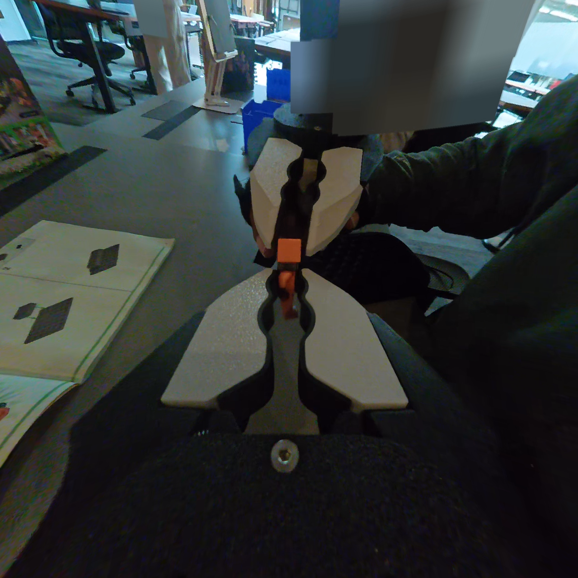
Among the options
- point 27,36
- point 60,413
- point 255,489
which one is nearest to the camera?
point 255,489

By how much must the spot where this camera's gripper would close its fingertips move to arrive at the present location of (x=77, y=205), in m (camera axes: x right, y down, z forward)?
(-0.313, -0.115, 0.216)

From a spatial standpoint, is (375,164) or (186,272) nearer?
(375,164)

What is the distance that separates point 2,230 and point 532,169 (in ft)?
2.01

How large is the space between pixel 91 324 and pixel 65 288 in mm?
63

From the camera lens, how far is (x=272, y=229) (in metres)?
0.13

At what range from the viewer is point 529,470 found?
0.543 ft

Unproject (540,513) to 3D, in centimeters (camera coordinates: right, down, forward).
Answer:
(16.4, 14.6, 15.8)

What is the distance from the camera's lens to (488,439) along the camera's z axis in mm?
191

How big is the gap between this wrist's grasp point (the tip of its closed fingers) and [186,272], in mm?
204

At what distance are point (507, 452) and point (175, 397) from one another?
0.795 ft

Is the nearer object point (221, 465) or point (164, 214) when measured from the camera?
point (221, 465)

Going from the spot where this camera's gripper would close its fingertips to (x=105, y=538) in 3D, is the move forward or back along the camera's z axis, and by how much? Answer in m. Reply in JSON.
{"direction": "back", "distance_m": 0.105}

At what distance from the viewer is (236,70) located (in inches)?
44.00

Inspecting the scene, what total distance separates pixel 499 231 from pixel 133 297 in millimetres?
453

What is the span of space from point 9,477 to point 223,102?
117.8 centimetres

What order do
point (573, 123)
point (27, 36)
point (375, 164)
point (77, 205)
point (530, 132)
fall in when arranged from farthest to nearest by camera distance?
point (27, 36) > point (77, 205) > point (530, 132) > point (573, 123) > point (375, 164)

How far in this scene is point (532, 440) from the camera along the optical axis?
0.17 meters

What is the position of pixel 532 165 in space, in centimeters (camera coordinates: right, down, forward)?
(24.4, -12.4, 24.4)

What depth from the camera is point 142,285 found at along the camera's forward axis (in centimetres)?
27.7

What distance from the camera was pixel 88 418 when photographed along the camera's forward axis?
18.8 centimetres

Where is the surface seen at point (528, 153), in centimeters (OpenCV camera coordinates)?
(24.1, -13.7, 24.5)

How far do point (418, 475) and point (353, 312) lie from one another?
5.5cm

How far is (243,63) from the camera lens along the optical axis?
3.654 ft

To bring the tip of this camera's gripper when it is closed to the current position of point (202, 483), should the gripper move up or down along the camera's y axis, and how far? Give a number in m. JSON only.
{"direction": "down", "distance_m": 0.045}

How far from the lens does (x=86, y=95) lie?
2.72 metres

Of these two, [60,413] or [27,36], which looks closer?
[60,413]
